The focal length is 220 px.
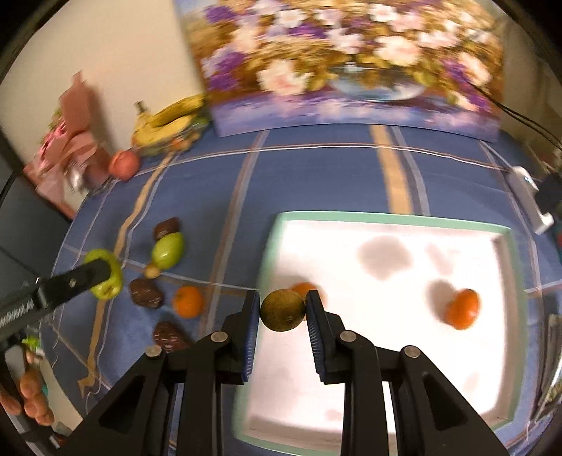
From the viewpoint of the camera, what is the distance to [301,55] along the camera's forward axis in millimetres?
244

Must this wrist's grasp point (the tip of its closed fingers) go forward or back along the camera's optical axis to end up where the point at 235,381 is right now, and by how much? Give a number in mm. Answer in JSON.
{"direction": "back", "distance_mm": 67}

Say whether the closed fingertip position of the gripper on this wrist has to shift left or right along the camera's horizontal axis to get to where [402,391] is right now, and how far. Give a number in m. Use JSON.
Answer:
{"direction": "right", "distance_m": 0.040}

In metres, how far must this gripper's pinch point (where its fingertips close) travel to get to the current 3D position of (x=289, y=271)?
0.089

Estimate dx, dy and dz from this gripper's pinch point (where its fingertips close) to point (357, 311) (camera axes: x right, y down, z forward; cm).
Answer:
(7.1, 2.9, 5.3)

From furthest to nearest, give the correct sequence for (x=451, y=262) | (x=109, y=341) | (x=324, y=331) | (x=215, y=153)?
(x=215, y=153) → (x=109, y=341) → (x=451, y=262) → (x=324, y=331)

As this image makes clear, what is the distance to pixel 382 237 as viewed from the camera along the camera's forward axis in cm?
21.1

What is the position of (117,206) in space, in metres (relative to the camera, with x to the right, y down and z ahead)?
(-0.362, -0.078, 0.376)

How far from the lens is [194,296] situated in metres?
0.207

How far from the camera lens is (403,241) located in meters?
0.203

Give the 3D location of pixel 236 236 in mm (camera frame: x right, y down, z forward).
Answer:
(-52, -5, 255)

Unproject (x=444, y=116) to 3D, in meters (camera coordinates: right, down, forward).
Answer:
(0.291, -0.220, 0.250)

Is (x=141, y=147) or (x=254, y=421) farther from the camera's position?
(x=141, y=147)

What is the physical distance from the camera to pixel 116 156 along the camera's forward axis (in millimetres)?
402

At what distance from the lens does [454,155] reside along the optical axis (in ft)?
0.790

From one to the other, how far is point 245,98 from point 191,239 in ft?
0.860

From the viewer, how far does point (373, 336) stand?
0.167 metres

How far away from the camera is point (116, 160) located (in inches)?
15.33

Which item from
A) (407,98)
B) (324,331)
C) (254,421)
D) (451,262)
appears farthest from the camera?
(407,98)

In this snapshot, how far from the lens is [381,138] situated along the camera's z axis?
28.6cm

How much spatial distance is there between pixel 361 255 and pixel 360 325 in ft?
0.232

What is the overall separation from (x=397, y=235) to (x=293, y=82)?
286 millimetres

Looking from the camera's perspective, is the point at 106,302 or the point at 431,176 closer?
the point at 431,176

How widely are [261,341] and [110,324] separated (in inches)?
9.81

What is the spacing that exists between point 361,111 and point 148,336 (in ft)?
1.518

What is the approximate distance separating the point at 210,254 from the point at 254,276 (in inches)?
2.68

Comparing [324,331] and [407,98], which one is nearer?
[324,331]
